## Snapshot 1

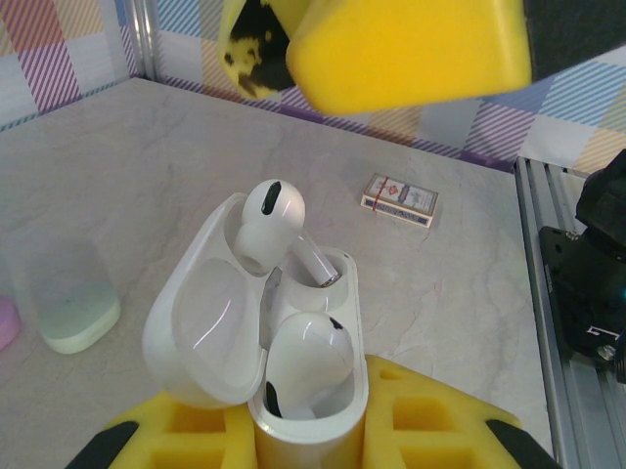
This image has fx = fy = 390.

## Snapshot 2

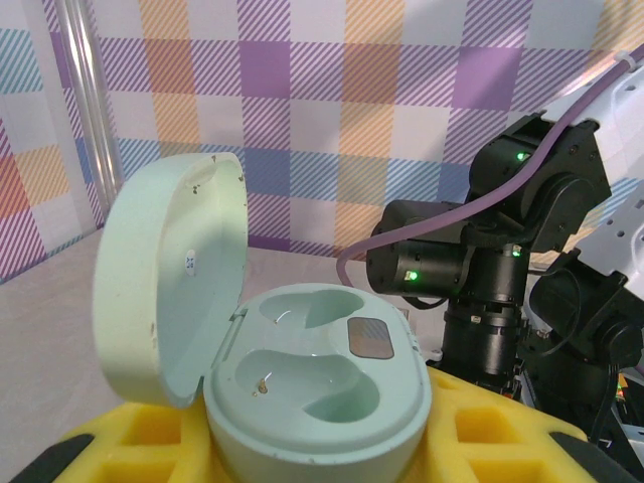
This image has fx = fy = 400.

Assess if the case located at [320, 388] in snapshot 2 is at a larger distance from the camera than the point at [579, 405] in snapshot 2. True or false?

False.

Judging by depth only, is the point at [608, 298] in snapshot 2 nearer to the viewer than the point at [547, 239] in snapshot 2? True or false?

False.

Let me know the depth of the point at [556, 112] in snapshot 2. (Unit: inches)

Approximately 11.2 inches.

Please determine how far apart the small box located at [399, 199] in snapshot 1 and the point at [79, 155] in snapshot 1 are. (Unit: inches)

Approximately 16.6 inches.

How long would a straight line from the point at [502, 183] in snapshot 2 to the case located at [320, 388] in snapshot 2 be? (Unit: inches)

Approximately 10.1 inches.

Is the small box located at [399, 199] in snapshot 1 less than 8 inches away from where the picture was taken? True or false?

False.

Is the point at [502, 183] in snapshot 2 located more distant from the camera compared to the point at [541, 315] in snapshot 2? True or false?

False.

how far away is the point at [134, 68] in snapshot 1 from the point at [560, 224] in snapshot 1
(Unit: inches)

Approximately 31.9 inches.

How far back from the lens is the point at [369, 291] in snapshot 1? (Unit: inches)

Approximately 14.8 inches.

